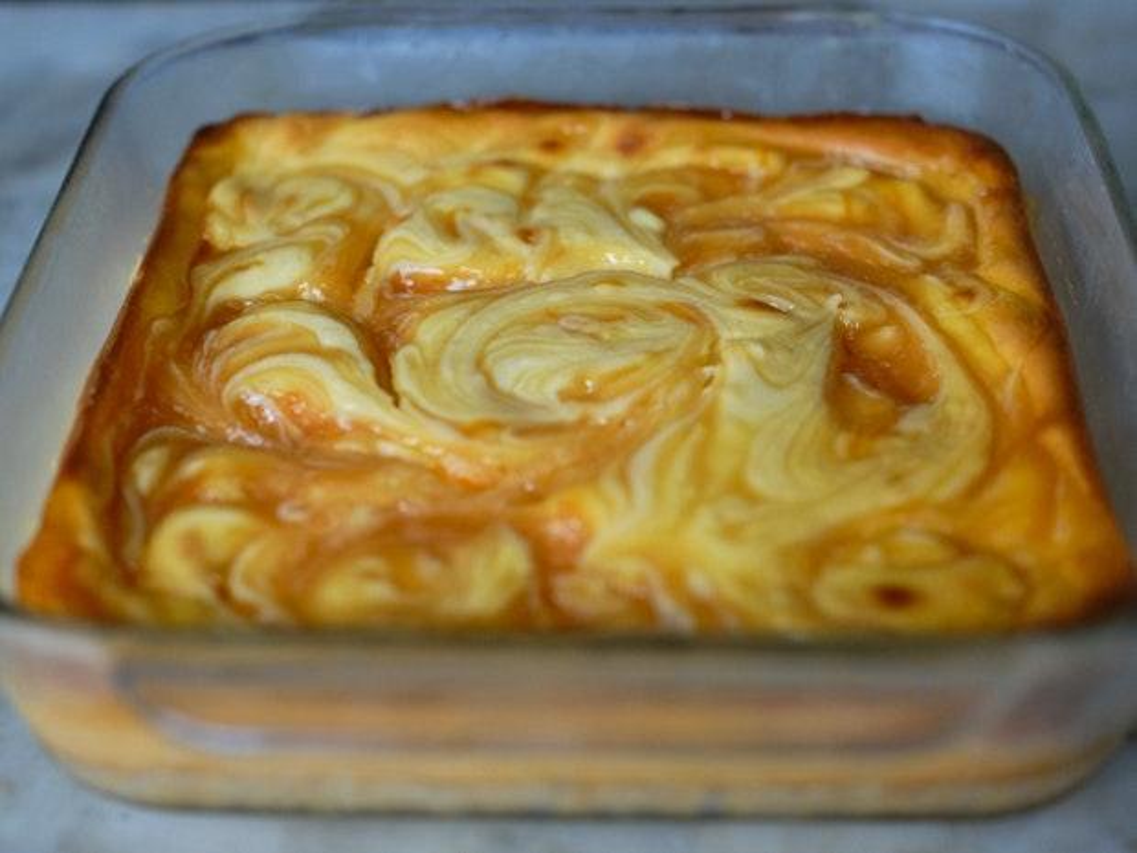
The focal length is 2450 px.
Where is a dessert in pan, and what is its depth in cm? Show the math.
Position in the image: (587, 387)
Edges: (92, 387), (1064, 378)
Size in the image = √((1064 - 92)² + (387 - 378)²) = 972 px
Real size ≈ 20.0 cm
Depth = focal length × real size / size in the image = 2450 × 20.0 / 972 = 50.4 cm
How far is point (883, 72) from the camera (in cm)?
60.4
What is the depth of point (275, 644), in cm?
42.5
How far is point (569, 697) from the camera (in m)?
0.433
